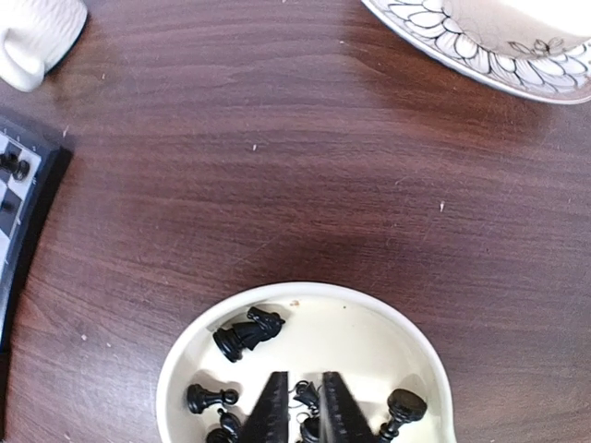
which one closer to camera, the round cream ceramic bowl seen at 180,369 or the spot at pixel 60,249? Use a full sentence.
From the camera's viewpoint, the closer of the round cream ceramic bowl seen at 180,369 and the spot at pixel 60,249 is the round cream ceramic bowl seen at 180,369.

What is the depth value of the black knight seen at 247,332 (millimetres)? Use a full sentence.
From where the picture was taken, the black knight seen at 247,332 is about 134 mm away.

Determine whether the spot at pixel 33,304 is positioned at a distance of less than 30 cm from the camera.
yes

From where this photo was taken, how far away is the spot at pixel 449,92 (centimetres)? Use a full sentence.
Seen from the camera, the spot at pixel 449,92 lies at a depth of 16.8 cm.

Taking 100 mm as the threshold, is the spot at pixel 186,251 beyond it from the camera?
yes

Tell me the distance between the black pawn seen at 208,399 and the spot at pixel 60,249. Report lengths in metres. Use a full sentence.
The estimated distance from the spot at pixel 60,249 to the black pawn seen at 208,399 is 0.143 m.

